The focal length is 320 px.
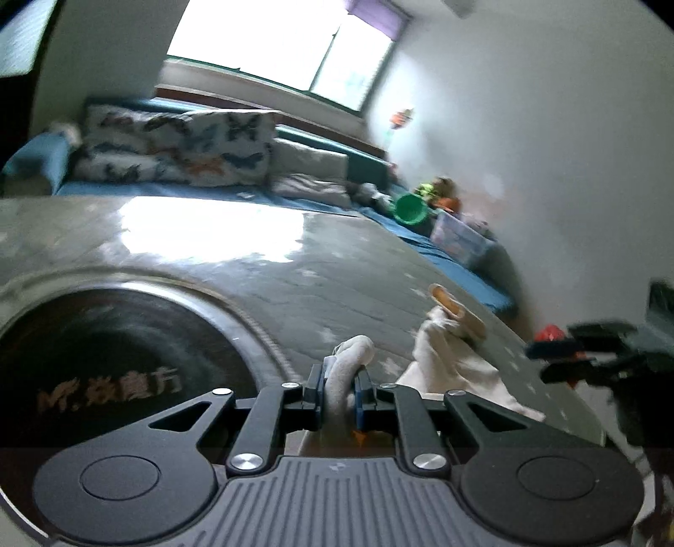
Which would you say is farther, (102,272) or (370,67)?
(370,67)

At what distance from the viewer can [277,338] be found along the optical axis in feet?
0.895

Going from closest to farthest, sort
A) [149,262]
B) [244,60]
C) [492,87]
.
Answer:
1. [149,262]
2. [492,87]
3. [244,60]

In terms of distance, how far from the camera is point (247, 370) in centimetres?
23.3

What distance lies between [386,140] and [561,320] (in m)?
2.118

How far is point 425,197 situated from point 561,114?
4.021ft

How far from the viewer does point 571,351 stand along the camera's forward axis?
0.722ft

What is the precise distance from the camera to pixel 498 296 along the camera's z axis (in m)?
1.664

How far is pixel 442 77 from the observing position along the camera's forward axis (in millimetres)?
2060

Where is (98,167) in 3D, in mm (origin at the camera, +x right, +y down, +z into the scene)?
(-1073, -570, 989)

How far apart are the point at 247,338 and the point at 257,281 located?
9.0 cm

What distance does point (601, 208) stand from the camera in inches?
51.89

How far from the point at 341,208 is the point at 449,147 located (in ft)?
3.521

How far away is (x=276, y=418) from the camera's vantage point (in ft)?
0.262

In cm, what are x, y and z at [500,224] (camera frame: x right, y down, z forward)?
(109.9, -48.5, 190.0)

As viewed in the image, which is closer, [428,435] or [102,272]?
[428,435]

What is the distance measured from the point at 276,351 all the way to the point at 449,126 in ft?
8.156

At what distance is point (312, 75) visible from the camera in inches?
91.81

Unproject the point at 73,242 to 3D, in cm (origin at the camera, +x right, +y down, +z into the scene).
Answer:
(-29.2, -5.8, 24.6)

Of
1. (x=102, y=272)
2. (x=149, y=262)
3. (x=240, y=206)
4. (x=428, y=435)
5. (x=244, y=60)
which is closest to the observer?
(x=428, y=435)

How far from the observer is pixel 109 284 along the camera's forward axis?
0.233 m

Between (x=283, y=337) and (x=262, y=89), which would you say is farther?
(x=262, y=89)

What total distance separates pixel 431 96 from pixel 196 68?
191.4cm
